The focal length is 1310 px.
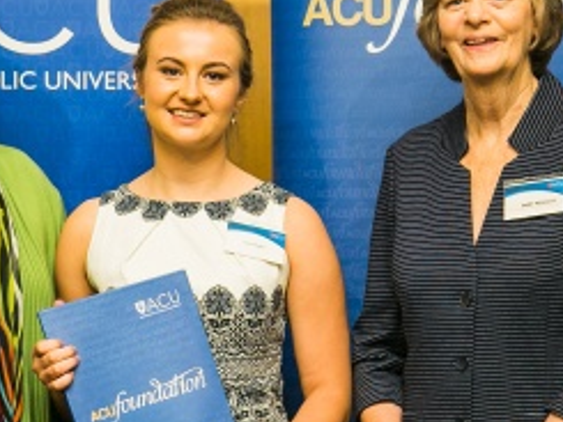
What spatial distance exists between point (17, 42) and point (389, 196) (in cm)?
91

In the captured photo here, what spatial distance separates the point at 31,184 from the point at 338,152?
703mm

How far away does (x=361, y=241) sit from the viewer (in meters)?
2.81

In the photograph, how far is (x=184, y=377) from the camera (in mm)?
2153

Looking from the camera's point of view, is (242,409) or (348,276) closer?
(242,409)

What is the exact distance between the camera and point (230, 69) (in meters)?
2.28

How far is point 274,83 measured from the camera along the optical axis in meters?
2.84

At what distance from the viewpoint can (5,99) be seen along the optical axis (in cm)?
274

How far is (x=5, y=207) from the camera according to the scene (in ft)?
7.64

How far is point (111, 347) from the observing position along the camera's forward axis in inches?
84.4

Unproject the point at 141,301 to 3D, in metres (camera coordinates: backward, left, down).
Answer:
(-2.14, 0.23, 0.15)

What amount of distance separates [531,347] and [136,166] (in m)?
1.02

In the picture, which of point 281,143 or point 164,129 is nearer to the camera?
point 164,129

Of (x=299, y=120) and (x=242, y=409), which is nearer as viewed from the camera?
(x=242, y=409)

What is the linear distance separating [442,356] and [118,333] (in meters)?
0.53

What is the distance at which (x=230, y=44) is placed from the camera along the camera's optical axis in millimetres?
2284

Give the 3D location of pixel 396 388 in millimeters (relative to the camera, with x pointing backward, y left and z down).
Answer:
(-2262, -197, 307)

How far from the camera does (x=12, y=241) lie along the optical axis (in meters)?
2.31

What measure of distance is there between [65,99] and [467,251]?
3.32 feet

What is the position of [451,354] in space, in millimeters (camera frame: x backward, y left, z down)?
(-2135, -275, 233)

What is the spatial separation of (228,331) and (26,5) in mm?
913
